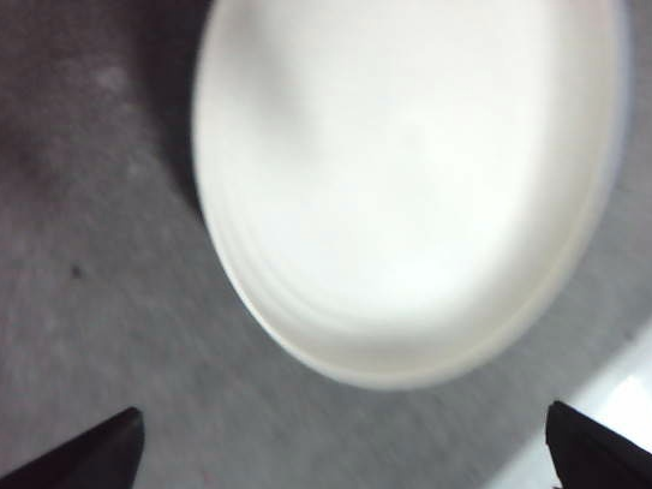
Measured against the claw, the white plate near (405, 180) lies right.
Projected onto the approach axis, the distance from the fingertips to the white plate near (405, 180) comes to 5.1 in.
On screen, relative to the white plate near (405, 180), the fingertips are lower.
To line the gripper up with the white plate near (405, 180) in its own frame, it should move 0.9 in to the right and 1.3 in up.
